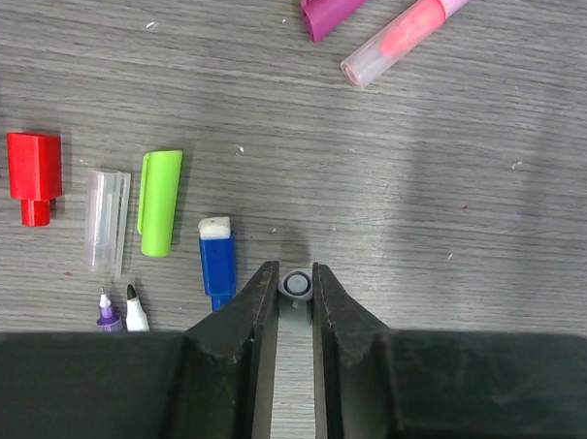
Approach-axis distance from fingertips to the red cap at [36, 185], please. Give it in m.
0.015 metres.
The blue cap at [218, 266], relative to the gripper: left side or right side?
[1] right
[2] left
[2] left
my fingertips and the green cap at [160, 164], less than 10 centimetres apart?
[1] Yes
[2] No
[1] Yes
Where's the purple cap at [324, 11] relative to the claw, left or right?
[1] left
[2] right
[2] right
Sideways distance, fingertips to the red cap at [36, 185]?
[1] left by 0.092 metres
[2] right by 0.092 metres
[1] left by 0.092 metres
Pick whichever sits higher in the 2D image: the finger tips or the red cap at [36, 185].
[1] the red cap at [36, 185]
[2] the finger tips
[1] the red cap at [36, 185]
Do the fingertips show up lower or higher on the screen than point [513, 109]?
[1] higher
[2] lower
[2] lower
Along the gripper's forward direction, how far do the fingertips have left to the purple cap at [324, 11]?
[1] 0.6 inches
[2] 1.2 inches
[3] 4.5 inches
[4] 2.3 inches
[4] 2.3 inches
